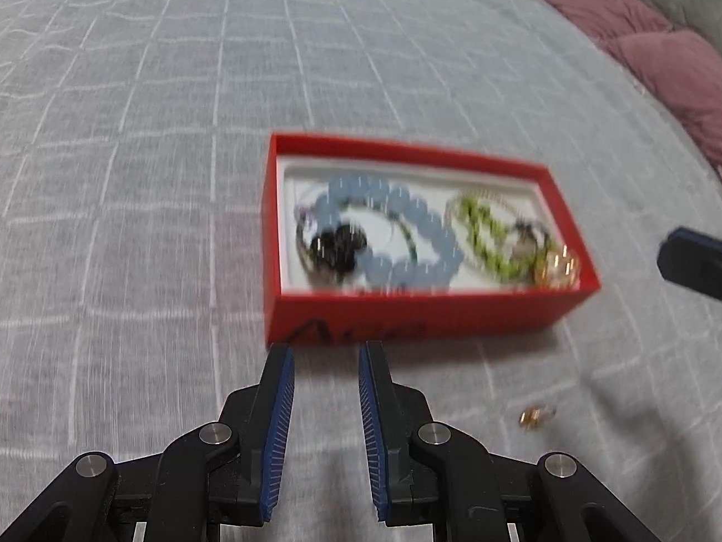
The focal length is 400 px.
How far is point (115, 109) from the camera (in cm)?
25.1
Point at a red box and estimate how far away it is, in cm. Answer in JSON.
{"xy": [297, 316], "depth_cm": 16.4}
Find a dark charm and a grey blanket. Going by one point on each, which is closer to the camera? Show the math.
Dark charm: at (331, 248), depth ≈ 19.0 cm
Grey blanket: at (85, 110), depth ≈ 24.5 cm
Compare the depths: 19.0 < 24.5
Closer to the camera: dark charm
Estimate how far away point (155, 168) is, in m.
0.229
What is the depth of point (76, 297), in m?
0.173
